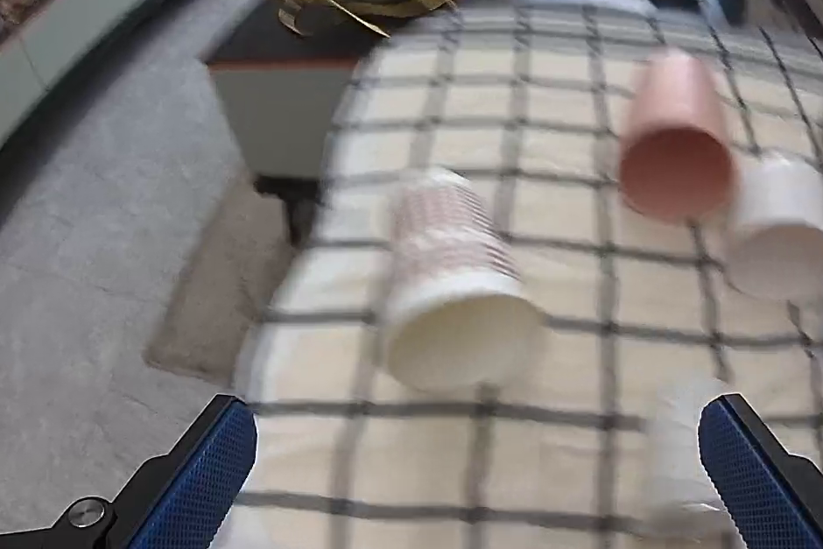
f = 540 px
From the lens, the checkered paper cup located at 461,322 is about 21.9 cm away.
Measured from the camera, the white cup located at 782,227 is 23.9 cm away.
To grasp the checkered paper cup located at 461,322, the gripper must open about 5.4 cm.
The pink cup located at 675,156 lies at roughly 29.3 cm from the camera.
